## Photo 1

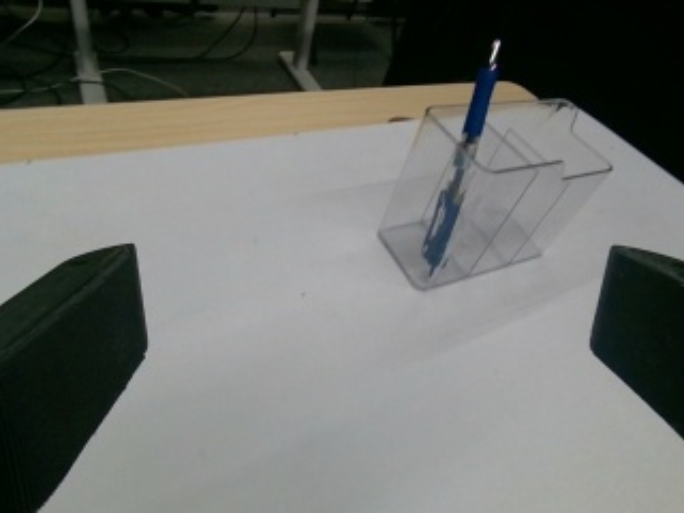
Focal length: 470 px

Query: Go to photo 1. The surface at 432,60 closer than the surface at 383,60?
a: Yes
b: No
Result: a
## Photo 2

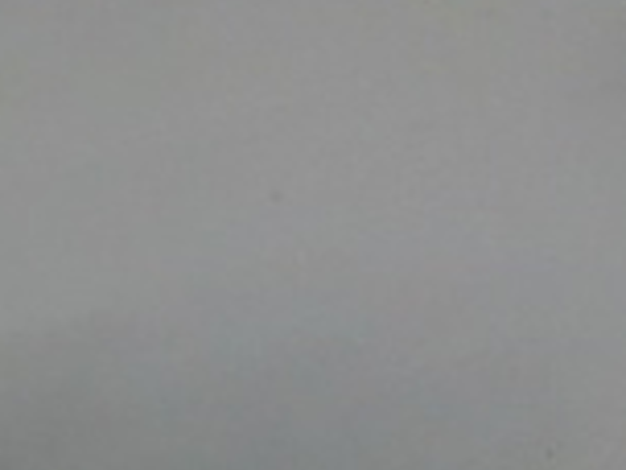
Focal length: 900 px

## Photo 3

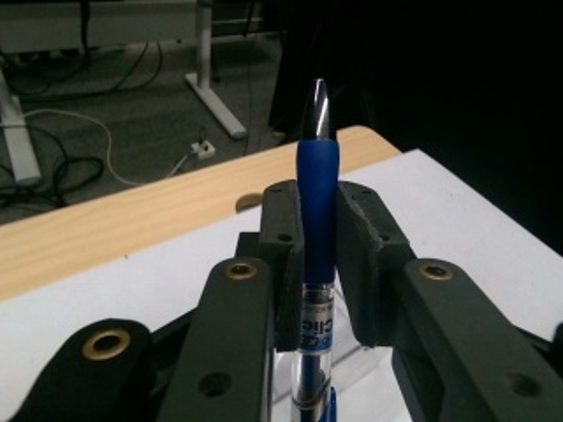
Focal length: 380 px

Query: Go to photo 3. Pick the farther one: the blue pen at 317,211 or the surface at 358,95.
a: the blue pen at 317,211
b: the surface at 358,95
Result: b
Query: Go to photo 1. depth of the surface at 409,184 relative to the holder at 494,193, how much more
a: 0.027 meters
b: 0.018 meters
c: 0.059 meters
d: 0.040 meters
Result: d
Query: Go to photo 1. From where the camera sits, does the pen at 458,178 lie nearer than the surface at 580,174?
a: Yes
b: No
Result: a
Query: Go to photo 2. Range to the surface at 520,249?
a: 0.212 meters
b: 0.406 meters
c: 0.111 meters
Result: a
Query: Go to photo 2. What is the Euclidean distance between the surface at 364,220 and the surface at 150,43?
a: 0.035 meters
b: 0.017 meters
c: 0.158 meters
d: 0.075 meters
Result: d
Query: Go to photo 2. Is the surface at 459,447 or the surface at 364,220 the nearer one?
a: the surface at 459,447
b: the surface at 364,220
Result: a
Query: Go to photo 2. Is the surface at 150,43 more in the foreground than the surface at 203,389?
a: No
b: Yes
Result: a
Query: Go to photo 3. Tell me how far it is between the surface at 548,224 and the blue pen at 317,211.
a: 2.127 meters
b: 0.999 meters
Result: b
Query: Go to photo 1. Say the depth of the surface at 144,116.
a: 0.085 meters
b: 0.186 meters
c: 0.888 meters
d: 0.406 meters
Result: d
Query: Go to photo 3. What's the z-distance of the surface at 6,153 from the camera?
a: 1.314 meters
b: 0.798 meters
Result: a
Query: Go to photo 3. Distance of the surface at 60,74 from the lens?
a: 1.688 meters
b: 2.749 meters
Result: a
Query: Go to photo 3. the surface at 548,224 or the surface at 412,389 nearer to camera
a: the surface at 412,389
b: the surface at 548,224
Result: a
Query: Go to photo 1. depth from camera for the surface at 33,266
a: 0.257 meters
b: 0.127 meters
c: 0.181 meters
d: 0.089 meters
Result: a
